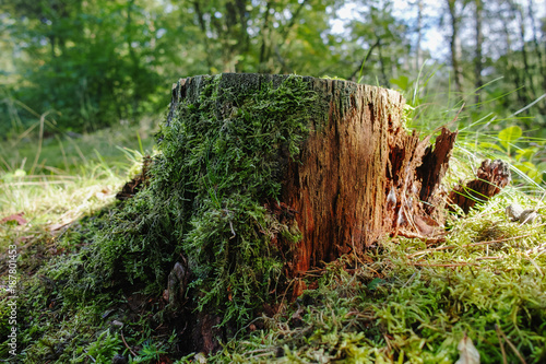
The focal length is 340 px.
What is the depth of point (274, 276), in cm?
42.4
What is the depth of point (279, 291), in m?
0.430
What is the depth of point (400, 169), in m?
0.521
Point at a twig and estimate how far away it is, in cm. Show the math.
Location: (465, 245)
Endpoints: (406, 256), (532, 234)
Apparent size = √((532 - 406)² + (256 - 234)²) = 128 px
True size ≈ 17.0 cm
Distance = focal length × true size / apparent size = 340 × 17.0 / 128 = 45.2 cm
